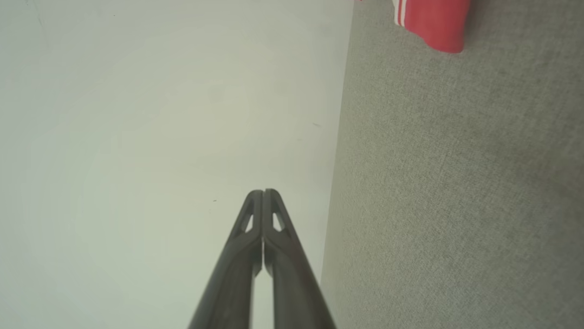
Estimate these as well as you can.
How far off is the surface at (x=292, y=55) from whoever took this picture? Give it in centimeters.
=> It's about 53.1 cm away.
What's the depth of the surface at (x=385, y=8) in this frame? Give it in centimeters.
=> The camera is 31.3 cm from the surface at (x=385, y=8).
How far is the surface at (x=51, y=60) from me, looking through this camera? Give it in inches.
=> I'd estimate 18.9 in.
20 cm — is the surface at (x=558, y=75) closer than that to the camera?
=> yes
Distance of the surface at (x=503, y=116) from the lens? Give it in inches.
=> Approximately 6.2 in.
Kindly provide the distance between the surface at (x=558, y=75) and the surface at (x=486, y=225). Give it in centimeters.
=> About 8.7 cm apart.
